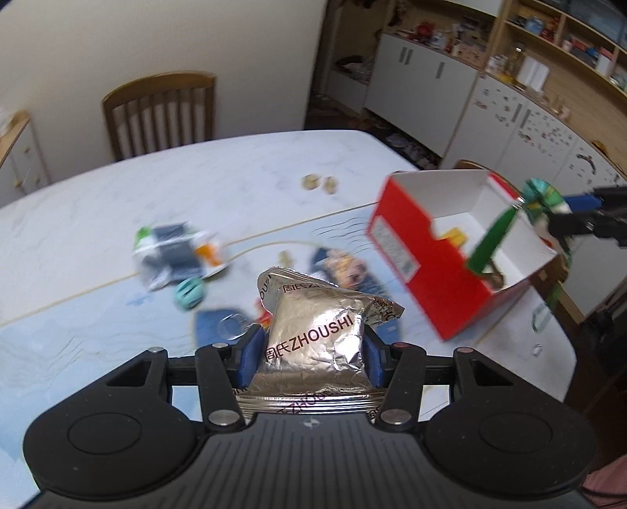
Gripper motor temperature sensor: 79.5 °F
What distance separates the red box near (412,251) from the camera (centimetres)? No need to be exact. Spell it out.
thirty-six centimetres
The point near (318,333) or the small packets near (176,255): which one is farther away from the camera?
the small packets
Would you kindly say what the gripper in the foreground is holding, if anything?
A shiny gold foil packet
Work out whether point (303,159) or point (362,47) is the more distant one.
point (362,47)
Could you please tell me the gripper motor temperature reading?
The gripper motor temperature reading is 79.5 °F.
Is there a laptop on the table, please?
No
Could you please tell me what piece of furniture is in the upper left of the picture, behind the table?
A wooden chair
